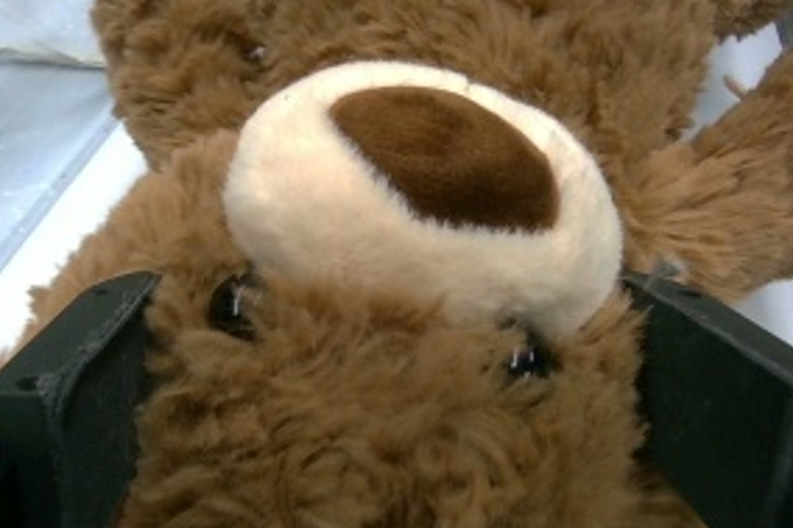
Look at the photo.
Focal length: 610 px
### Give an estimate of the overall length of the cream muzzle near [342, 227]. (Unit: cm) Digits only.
5.5

